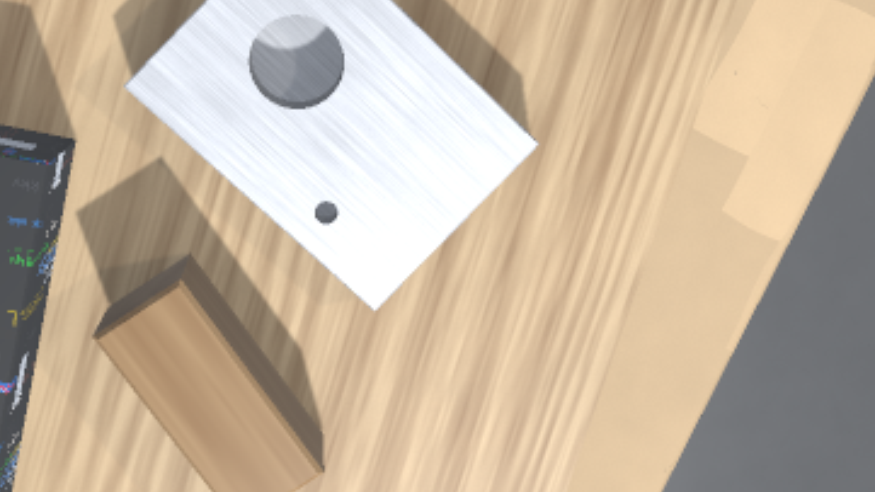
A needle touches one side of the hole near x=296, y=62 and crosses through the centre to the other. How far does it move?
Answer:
1 inch.
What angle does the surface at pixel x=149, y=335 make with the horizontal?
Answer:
0°.
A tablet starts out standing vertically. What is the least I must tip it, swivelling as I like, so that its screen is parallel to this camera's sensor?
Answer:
74°.
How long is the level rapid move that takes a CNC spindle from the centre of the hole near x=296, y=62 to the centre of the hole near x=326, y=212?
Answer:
2 inches.
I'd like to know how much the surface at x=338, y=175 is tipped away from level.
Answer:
0°.
